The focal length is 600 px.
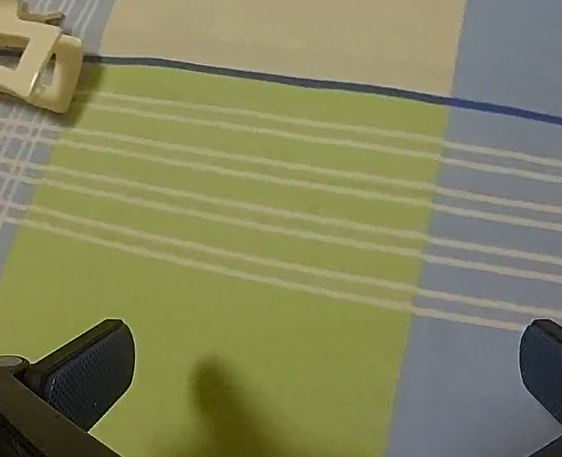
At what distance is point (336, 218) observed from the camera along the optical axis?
0.20 meters

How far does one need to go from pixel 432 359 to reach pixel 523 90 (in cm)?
10.1

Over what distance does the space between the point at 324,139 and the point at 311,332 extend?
0.07 m

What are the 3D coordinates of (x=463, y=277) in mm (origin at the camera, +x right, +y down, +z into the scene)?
(57, 16, 187)

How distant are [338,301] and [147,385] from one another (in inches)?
2.65

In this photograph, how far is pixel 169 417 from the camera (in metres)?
0.19

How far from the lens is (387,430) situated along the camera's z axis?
0.573 ft

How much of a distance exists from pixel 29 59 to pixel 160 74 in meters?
0.05

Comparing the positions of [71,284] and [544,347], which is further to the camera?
[71,284]

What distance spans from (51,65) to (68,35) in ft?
0.09

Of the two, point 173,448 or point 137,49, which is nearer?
point 173,448

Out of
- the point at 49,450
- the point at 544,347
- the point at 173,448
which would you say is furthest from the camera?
the point at 173,448

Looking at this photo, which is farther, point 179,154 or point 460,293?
point 179,154

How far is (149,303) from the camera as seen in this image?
0.663ft

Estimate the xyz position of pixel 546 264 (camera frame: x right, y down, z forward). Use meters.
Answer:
(0.084, 0.013, 0.183)

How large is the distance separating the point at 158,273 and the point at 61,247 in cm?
4.1

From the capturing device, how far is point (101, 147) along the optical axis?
0.23 meters

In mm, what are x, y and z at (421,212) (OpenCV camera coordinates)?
(45, -5, 196)

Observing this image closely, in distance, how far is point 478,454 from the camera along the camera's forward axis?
0.548 ft

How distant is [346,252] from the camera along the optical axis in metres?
0.20

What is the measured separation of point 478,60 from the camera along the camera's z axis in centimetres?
21.1

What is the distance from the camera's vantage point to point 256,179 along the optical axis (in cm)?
21.1

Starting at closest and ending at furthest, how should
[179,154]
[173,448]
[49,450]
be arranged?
[49,450] → [173,448] → [179,154]
